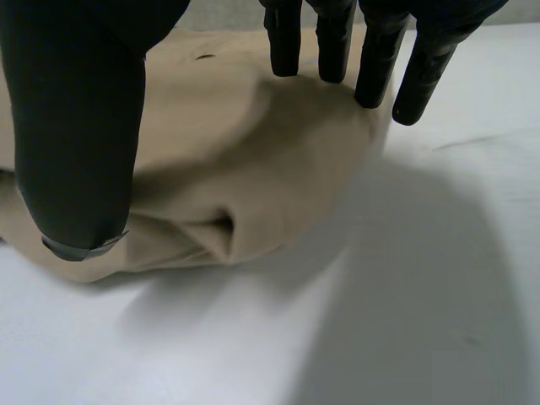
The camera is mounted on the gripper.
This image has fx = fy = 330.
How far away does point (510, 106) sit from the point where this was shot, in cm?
22.9 centimeters
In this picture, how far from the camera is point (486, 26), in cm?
52.1 centimeters
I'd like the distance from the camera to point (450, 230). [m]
0.132 meters
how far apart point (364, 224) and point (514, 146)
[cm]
11.0 centimeters
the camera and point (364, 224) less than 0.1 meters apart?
no
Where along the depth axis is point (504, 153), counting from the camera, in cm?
17.6 centimeters
